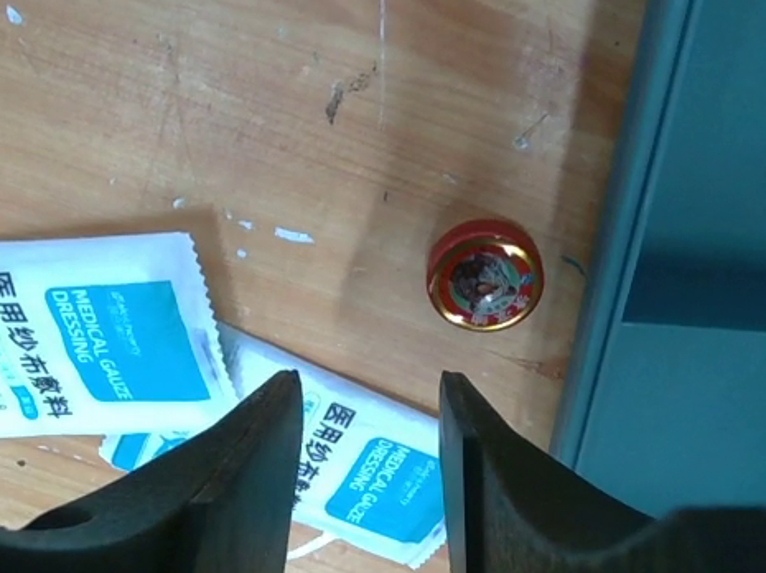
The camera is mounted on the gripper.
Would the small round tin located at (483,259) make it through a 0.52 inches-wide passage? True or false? False.
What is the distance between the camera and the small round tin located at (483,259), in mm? 153 millimetres.
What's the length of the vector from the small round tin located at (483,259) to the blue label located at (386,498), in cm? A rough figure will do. 8 centimetres.
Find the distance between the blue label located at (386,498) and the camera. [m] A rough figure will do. 0.20 metres.
